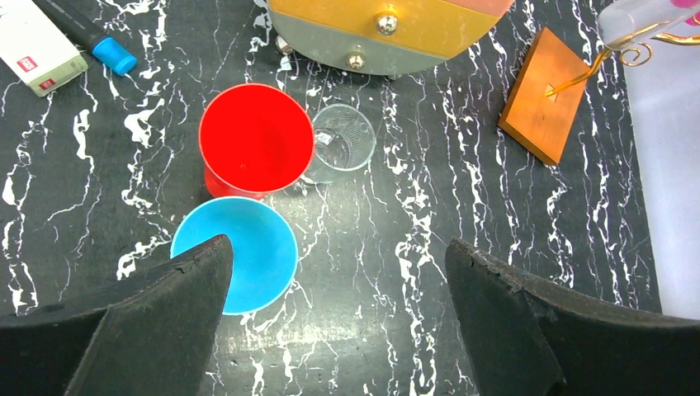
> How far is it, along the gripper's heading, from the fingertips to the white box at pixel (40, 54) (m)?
0.236 meters
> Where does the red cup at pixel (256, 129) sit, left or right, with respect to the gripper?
left
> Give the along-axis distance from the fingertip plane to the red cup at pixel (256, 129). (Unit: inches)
6.4 inches
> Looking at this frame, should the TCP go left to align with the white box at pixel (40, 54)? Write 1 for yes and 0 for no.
1
